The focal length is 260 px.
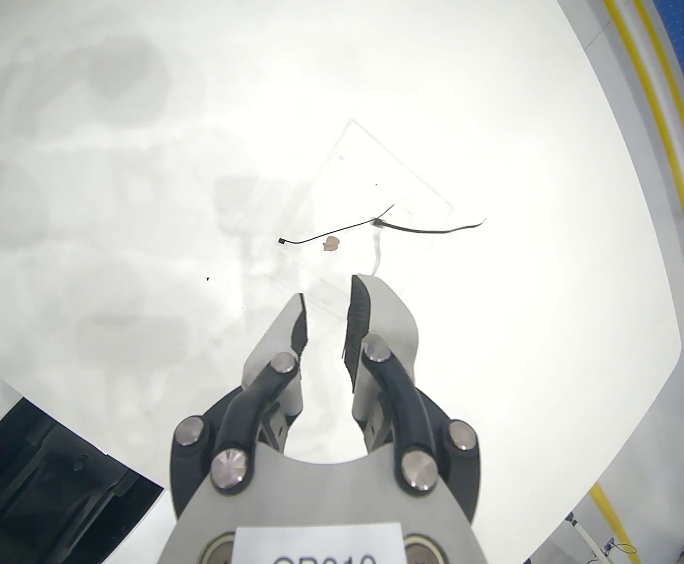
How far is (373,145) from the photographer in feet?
0.682

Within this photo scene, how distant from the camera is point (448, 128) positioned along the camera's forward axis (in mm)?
225

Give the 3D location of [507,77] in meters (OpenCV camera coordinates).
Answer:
(0.177, -0.210, 0.235)

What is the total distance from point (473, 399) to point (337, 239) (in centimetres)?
22.5

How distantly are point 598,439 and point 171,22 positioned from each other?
2.197 feet

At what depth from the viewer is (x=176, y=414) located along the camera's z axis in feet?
0.642

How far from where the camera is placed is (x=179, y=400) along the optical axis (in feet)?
0.640

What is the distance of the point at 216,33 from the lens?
16.7 centimetres

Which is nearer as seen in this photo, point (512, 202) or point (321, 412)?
point (321, 412)

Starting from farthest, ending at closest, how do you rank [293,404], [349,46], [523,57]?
[523,57] > [349,46] > [293,404]

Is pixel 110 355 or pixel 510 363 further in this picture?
pixel 510 363

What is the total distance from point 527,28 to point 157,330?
1.505 ft

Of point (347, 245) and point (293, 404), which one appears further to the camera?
point (347, 245)

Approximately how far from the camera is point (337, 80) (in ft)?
0.635

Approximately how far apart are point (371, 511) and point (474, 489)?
28 millimetres

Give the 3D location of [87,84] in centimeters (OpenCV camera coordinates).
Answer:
(-15.9, -13.3, 15.1)

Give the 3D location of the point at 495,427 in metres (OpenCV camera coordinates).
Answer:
(0.186, 0.160, 0.285)

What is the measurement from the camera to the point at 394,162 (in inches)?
8.44

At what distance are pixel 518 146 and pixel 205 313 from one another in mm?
333

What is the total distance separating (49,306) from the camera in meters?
0.164

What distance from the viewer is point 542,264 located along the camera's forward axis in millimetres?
272

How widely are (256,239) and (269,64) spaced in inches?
5.14

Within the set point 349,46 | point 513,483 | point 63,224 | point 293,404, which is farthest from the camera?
point 513,483
